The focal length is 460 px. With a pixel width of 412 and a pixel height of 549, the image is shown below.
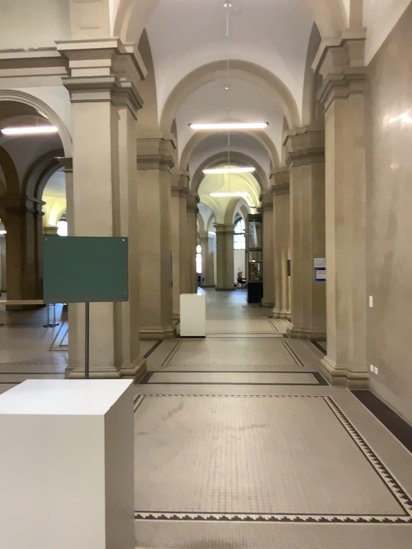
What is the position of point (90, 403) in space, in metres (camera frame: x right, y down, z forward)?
(-0.52, 0.61, 2.08)

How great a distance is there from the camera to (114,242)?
287cm

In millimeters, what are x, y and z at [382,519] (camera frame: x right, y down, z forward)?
(1104, 1565, 2855)

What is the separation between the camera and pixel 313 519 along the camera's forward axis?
2.87 meters

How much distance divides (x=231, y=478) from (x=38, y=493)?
6.08 feet

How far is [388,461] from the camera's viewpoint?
12.2 feet

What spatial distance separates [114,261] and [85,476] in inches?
50.6

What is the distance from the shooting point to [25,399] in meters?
2.12

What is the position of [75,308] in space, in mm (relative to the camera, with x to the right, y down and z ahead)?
(-788, 244, 2770)

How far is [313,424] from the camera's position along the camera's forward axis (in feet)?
14.9

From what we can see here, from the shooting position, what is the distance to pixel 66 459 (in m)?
1.96

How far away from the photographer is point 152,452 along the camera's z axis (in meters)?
3.92

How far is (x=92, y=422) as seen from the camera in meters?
1.97

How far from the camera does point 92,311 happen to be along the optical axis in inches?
111

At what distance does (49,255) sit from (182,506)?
1873mm

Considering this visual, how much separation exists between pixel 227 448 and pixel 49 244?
2.42m
